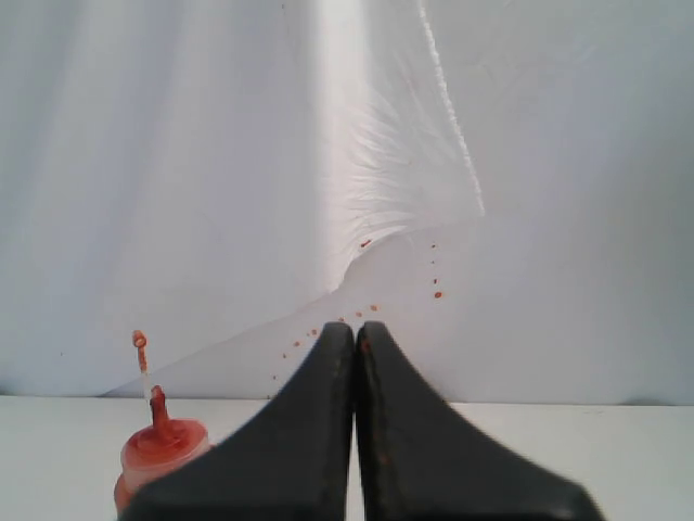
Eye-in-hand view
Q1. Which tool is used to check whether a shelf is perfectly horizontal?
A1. a spirit level

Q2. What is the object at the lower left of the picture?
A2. a red squeeze bottle top with a nozzle

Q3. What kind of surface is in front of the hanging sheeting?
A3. It is a plain, flat, pale surface like a tabletop.

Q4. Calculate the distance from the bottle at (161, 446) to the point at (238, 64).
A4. 39.2 centimetres.

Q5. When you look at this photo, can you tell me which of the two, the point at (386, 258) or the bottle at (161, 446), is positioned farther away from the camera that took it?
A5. The point at (386, 258).

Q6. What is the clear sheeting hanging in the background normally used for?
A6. It is normally used to cover and protect surfaces from splashes, dust or dirt.

